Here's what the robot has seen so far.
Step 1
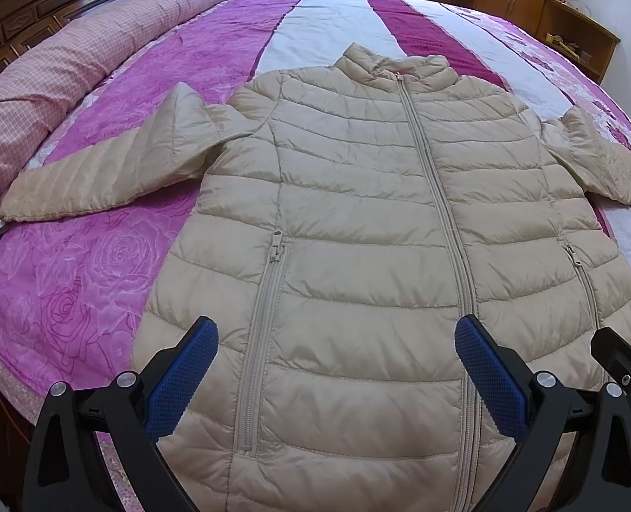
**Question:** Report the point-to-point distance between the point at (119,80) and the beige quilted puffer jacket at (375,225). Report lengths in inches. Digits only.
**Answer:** 29.1

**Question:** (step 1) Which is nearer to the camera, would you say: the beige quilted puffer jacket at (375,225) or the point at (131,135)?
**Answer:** beige quilted puffer jacket at (375,225)

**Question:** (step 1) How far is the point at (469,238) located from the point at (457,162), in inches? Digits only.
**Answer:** 3.9

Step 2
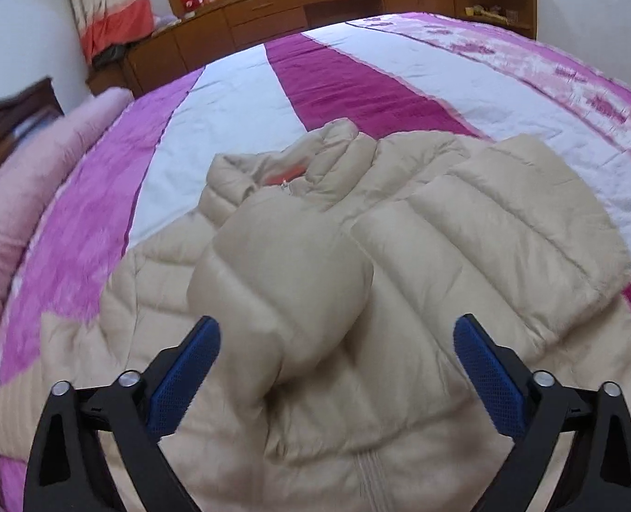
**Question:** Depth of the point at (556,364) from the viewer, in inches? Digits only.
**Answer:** 4.6

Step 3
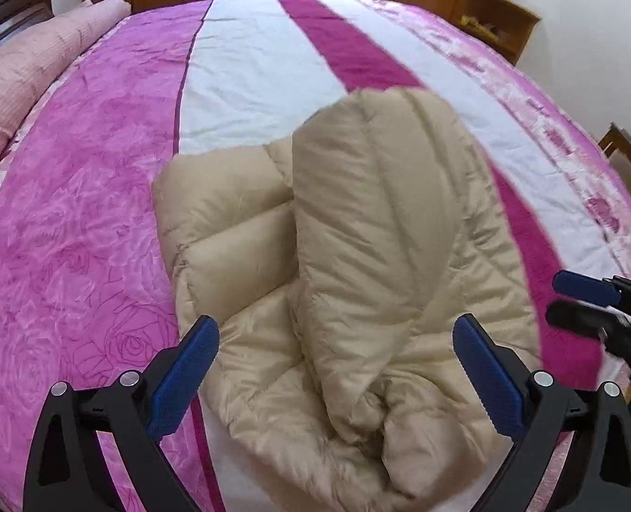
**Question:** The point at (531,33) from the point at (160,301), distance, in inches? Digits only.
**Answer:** 95.6

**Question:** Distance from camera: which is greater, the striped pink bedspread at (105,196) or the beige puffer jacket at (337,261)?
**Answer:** striped pink bedspread

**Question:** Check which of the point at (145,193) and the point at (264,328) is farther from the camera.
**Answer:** point at (145,193)

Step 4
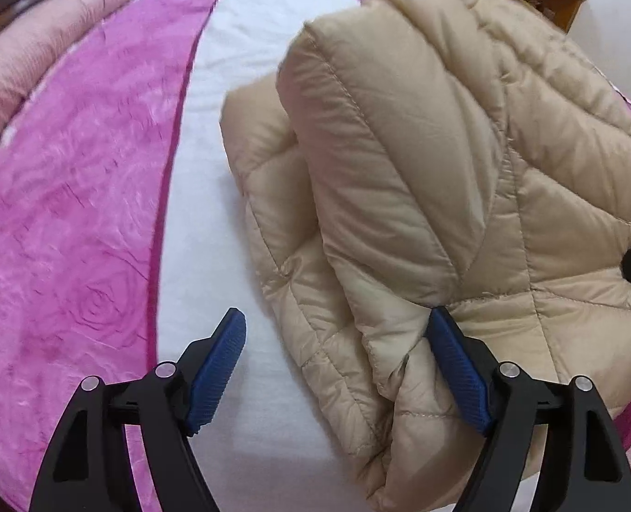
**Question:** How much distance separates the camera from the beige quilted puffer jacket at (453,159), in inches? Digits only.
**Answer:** 3.0

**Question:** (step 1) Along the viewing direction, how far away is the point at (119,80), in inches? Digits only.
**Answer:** 19.3

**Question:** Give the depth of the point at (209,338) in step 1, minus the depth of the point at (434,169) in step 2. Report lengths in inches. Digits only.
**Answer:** -4.8

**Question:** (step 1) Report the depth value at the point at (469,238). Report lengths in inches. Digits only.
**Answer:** 7.9

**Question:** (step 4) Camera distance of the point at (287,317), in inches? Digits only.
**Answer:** 4.9

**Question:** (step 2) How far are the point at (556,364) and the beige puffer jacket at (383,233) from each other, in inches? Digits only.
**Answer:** 5.6

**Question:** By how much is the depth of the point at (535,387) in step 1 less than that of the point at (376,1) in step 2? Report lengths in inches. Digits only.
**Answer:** 54.4

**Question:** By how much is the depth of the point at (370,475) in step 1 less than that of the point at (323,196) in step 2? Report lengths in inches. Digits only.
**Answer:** 5.0

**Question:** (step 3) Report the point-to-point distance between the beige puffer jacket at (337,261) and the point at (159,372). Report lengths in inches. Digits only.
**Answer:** 3.7

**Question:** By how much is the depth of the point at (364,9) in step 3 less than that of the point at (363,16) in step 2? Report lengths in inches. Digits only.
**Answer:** 27.2

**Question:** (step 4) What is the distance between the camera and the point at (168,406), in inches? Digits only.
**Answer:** 2.3

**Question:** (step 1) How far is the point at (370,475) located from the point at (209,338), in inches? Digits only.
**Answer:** 4.5

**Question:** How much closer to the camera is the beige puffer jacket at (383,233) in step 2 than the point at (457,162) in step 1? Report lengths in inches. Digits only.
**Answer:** 2.8

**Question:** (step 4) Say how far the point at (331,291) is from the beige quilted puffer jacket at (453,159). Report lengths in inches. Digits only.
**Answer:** 2.8

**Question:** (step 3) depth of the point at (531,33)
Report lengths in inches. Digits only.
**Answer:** 42.9

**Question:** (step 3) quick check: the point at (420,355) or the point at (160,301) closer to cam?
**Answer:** point at (420,355)

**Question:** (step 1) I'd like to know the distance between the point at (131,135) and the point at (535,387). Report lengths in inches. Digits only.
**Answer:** 17.9

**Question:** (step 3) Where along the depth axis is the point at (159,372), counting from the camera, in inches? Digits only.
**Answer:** 2.8

